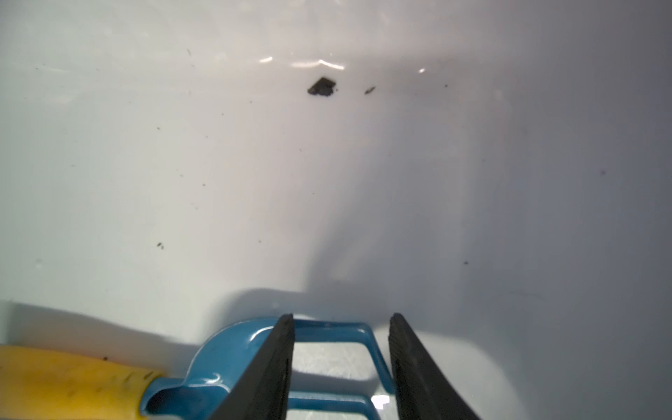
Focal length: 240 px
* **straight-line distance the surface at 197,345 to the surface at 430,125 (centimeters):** 13.9
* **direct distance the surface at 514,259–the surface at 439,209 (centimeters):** 3.5
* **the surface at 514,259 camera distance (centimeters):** 9.5
